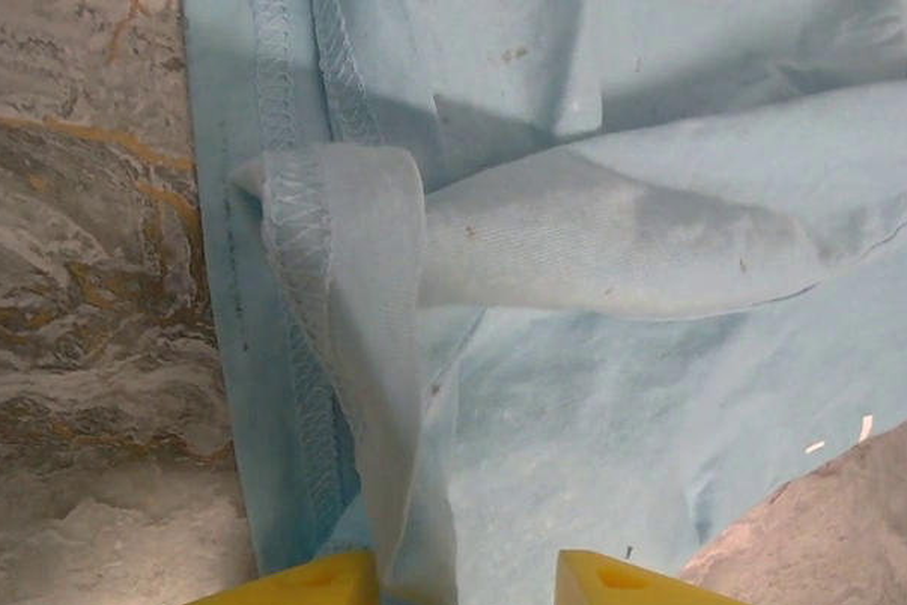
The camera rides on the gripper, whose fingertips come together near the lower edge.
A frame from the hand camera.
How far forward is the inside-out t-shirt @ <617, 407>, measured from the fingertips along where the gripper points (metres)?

0.066

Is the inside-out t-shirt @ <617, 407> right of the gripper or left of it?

right

